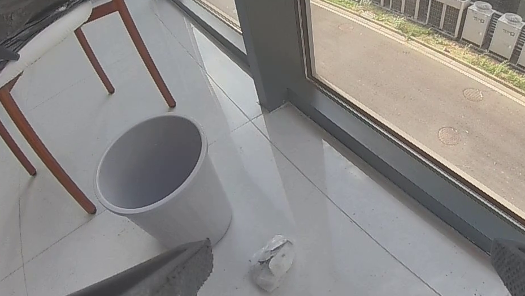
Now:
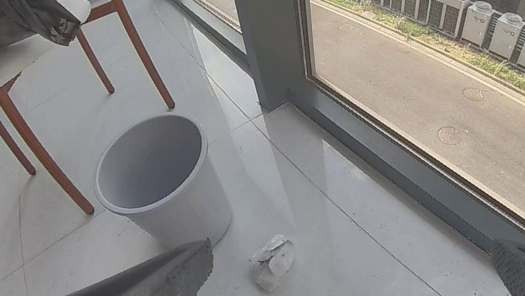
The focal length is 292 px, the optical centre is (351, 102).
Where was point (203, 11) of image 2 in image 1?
[203, 10]
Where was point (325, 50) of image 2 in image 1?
[325, 50]
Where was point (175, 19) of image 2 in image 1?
[175, 19]
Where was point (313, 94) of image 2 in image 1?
[313, 95]
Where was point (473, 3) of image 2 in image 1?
[473, 3]
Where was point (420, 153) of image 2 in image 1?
[420, 153]
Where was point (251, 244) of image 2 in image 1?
[251, 244]
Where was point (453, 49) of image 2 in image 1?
[453, 49]
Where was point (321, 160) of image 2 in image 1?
[321, 160]
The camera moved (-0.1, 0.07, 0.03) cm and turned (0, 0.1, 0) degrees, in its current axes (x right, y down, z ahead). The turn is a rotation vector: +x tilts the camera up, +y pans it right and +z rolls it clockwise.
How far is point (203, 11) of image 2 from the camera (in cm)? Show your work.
In image 1: (203, 10)
Lens distortion: too large to triangulate
Estimated depth ≈ 134.2 cm
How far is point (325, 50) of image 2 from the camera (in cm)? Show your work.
In image 1: (325, 50)
Lens distortion: small
Corrected for the turn = (325, 50) rotated by (0, -0.1, 0) degrees = (324, 50)
Shift in x = 324 − 325 = -1 px, too small to triangulate
Estimated depth ≈ 81.6 cm
